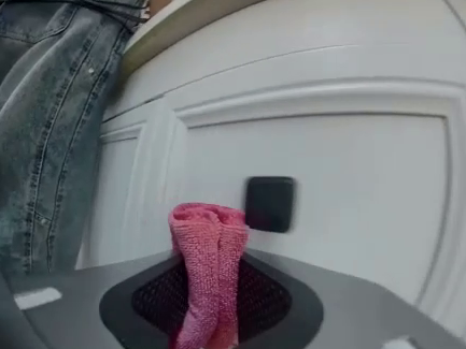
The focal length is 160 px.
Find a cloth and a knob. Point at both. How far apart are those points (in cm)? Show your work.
Cloth: pixel (208, 270), depth ≈ 7.9 cm
Knob: pixel (270, 202), depth ≈ 8.4 cm
Gap in the image plane ≈ 5.0 cm
Depth gap = 8.4 − 7.9 = 0.5 cm
Total distance = √(gap in the image plane² + depth gap²) = √(5.0² + 0.5²) = 5.0 cm
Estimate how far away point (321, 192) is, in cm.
8.4
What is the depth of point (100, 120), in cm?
24.8
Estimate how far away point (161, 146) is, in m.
0.170
